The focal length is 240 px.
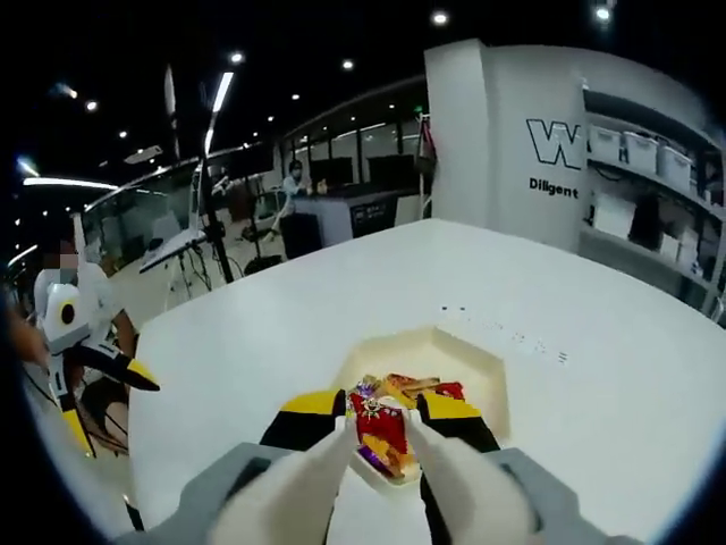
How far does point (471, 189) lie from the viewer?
2153 mm

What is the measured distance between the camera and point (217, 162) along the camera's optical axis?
12.668 feet

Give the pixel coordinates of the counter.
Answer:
[636, 397]

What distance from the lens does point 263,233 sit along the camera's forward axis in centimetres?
373.0

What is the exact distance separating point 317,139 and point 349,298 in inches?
202.06

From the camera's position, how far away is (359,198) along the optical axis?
2.133 m

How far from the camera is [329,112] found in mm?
3810

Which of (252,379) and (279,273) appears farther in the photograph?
(279,273)

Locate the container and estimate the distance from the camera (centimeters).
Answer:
[481,370], 27.2 centimeters

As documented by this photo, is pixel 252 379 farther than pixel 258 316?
No

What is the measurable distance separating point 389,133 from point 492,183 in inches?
80.63

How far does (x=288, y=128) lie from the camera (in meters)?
4.558

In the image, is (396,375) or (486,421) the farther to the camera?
(396,375)

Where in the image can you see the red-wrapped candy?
(381, 422)

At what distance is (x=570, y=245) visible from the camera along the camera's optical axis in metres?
1.753

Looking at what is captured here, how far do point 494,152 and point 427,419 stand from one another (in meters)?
2.568

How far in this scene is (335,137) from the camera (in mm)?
4047

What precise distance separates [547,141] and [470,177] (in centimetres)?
94.8

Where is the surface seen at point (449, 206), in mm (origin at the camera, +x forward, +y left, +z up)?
(2403, -794, 830)

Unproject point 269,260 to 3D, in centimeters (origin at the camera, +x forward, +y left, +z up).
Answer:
(279.6, 133.9, 28.5)
